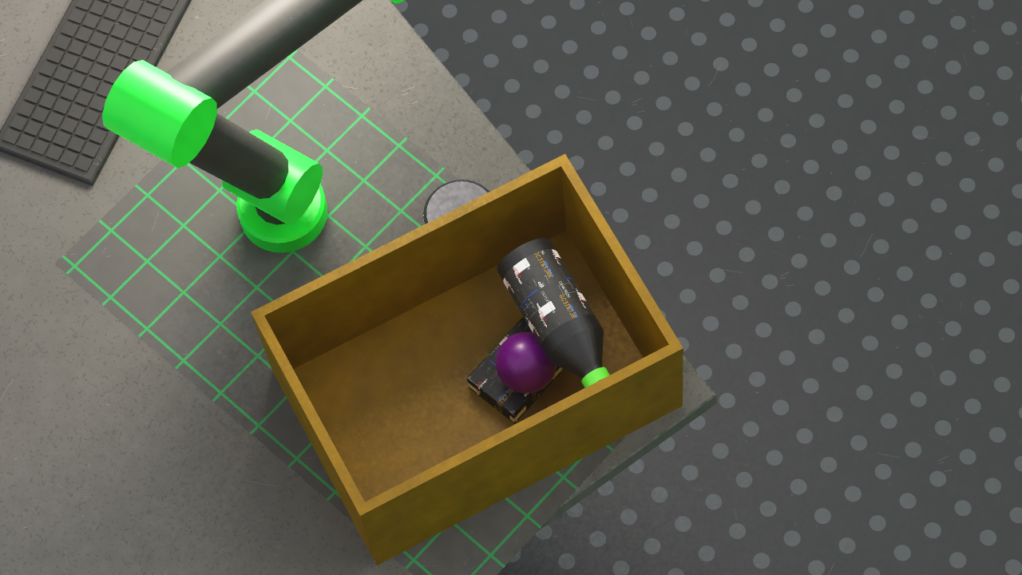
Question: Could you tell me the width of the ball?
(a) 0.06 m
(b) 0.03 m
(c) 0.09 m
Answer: (a)

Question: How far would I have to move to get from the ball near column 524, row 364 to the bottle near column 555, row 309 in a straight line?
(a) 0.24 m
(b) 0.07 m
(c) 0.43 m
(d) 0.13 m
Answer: (b)

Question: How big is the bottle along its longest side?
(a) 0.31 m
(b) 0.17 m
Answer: (b)

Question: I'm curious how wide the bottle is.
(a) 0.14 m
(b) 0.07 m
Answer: (b)

